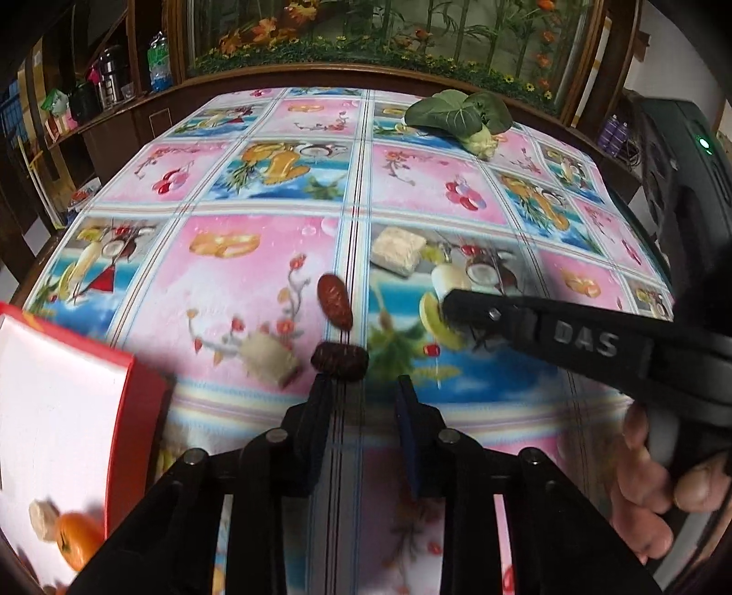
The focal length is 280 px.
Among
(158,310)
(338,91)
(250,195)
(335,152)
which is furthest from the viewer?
(338,91)

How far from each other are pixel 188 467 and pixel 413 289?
0.146 m

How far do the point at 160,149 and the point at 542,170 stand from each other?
1.779 ft

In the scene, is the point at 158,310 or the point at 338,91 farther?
the point at 338,91

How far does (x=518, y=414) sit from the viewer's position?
0.129m

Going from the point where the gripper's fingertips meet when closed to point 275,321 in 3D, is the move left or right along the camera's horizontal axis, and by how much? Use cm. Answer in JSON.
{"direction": "left", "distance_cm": 4.7}

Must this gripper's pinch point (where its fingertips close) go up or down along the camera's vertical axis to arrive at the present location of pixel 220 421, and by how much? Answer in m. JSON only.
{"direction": "down", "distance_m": 0.018}

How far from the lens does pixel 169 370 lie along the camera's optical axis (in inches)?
4.83

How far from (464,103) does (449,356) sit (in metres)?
0.336

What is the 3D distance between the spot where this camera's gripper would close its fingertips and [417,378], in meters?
0.028

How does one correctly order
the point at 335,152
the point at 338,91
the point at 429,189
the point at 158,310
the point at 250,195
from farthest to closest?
the point at 338,91, the point at 335,152, the point at 429,189, the point at 250,195, the point at 158,310

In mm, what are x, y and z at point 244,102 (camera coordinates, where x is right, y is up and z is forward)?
(-199, 348, 349)

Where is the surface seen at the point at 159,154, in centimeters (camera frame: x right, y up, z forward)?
(-25.2, 19.1, 24.1)

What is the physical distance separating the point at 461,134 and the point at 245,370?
0.351 m

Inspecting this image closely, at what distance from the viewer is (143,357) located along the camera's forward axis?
124 millimetres

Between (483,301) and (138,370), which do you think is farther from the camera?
(483,301)

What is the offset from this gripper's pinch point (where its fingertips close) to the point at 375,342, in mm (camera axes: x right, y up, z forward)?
(7, 18, 16)

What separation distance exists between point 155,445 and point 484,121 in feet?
1.502

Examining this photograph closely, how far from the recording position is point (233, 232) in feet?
0.596

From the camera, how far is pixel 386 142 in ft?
0.953

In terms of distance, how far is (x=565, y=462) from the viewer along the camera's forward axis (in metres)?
0.113

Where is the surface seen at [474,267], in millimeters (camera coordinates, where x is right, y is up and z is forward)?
(78, 29, 185)

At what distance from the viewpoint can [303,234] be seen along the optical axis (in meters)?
0.185

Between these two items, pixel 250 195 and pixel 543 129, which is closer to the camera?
pixel 250 195

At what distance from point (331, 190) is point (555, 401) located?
0.225 m

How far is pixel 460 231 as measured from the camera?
0.205 meters

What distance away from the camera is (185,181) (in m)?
0.217
